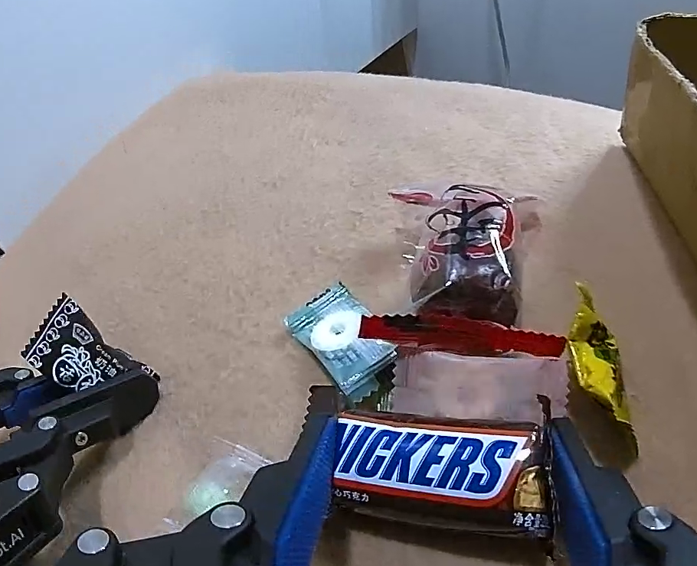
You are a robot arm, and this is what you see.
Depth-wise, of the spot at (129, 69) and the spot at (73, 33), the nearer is the spot at (73, 33).
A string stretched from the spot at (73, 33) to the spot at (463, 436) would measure 37.8 cm.
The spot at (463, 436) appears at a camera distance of 10.2 cm.
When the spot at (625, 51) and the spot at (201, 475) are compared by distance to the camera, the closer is the spot at (201, 475).
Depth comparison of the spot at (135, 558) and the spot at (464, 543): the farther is the spot at (464, 543).
